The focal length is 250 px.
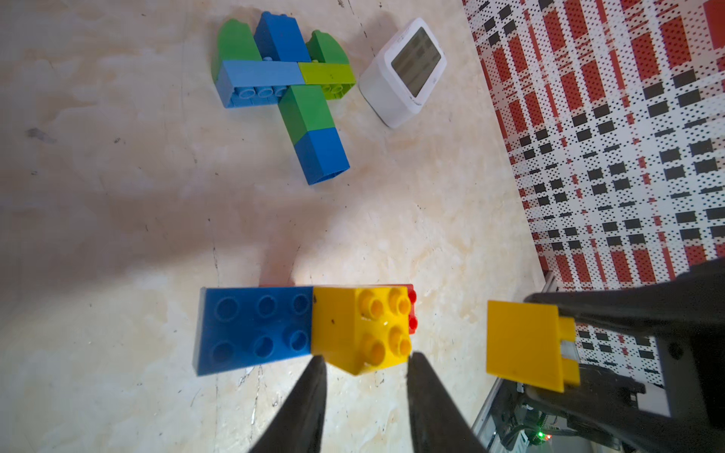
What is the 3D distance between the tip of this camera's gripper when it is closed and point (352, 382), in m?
0.18

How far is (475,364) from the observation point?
1.235 feet

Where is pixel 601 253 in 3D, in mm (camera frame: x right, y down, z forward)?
(509, 60, 551)

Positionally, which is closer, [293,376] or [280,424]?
[280,424]

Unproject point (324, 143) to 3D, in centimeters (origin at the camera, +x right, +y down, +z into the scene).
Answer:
(-3.7, -6.8, 23.1)

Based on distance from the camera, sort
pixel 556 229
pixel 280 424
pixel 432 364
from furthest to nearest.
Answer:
pixel 556 229 > pixel 432 364 > pixel 280 424

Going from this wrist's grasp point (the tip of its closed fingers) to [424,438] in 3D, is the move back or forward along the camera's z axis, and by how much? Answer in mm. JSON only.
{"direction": "back", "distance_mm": 22}

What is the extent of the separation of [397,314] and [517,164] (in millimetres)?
631

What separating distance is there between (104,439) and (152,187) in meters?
0.14

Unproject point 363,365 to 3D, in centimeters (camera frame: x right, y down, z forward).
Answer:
(-0.1, 5.2, 10.0)

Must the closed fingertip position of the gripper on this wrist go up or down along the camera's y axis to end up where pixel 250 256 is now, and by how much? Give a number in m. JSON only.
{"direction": "up", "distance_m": 0.026}

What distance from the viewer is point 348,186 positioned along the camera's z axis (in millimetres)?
280

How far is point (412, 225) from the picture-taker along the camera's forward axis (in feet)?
1.10

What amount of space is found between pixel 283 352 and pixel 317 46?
25.2 centimetres

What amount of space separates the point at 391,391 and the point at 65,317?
0.26 m

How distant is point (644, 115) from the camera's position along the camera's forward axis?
0.45 metres

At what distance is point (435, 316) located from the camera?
1.106 feet

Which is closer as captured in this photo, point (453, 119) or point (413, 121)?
point (413, 121)

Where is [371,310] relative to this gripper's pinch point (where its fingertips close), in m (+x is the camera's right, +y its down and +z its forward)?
(0.002, -0.016, 0.013)

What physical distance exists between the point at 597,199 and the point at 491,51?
379 millimetres

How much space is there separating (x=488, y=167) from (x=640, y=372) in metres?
0.56

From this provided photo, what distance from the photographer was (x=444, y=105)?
0.43 m

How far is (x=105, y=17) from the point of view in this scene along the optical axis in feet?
0.57

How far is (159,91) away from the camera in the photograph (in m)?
0.19

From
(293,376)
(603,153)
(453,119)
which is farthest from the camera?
(603,153)

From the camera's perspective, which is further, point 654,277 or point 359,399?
point 654,277

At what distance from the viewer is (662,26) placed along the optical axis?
406mm
